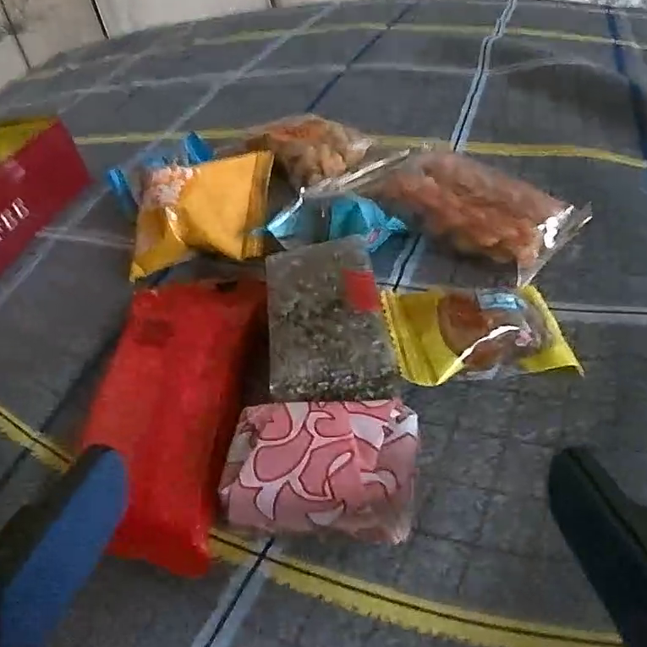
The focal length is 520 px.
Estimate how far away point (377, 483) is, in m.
0.125
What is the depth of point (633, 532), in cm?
6.9
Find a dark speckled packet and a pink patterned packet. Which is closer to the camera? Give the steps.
Dark speckled packet: at (327, 319), depth ≈ 15.9 cm
Pink patterned packet: at (319, 471), depth ≈ 12.8 cm
Depths: 12.8 < 15.9
Closer to the camera: pink patterned packet
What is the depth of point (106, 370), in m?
0.195
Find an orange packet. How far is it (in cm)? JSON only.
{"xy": [201, 212], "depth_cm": 21.4}
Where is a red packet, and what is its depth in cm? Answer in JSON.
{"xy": [175, 387], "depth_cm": 16.5}
